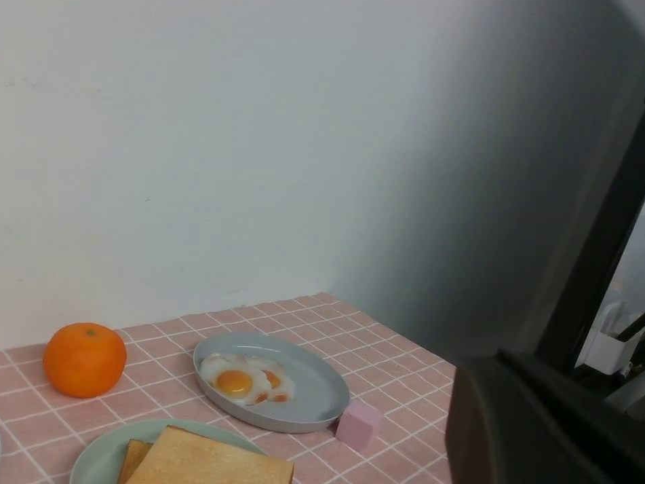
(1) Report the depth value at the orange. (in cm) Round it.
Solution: 58 cm.
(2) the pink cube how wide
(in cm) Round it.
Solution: 4 cm.
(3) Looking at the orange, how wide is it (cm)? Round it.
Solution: 8 cm.
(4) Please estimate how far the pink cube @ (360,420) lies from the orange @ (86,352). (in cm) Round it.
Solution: 29 cm.
